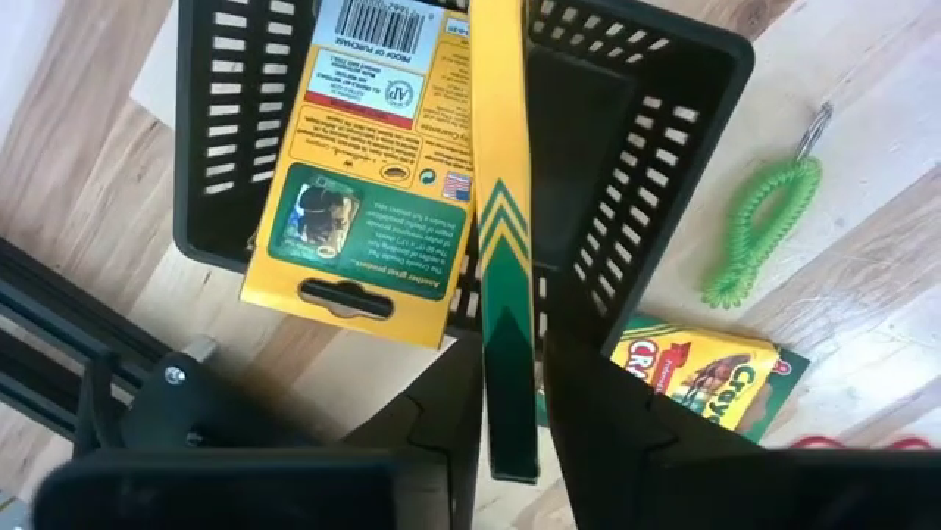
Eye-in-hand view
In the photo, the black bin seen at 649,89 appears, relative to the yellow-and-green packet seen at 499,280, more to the right.
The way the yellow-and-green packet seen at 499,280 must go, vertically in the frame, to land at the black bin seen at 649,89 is up.
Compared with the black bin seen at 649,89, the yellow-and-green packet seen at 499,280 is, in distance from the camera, closer.
